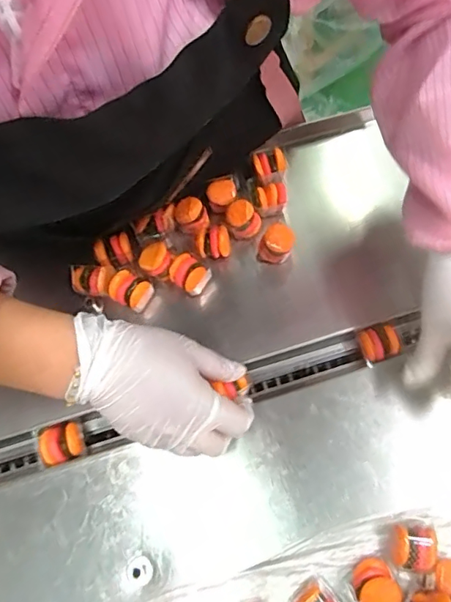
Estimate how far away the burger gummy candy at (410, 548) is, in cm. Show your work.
Opposite edges: (416, 524), (416, 572)
Physical size ~ 3.5 cm
Size in the image = 572 - 524 = 48 px
Focal length ~ 490 px
Depth = focal length * physical size / size in the image = 490 * 3.5 / 48 = 35.7 cm
